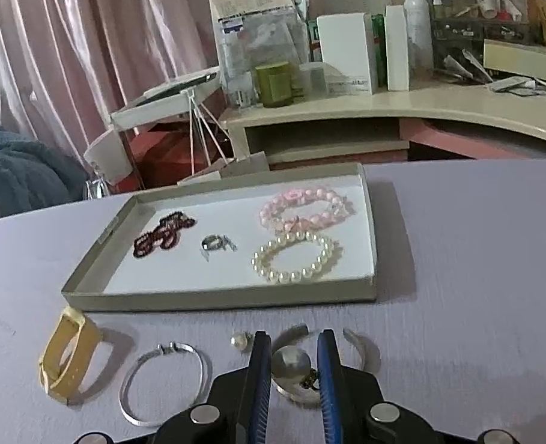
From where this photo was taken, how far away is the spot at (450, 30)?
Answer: Roughly 816 mm.
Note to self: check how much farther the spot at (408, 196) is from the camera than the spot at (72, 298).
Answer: Roughly 63 mm.
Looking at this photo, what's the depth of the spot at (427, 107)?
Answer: Roughly 668 mm.
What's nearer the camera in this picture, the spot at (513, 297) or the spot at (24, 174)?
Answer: The spot at (513, 297).
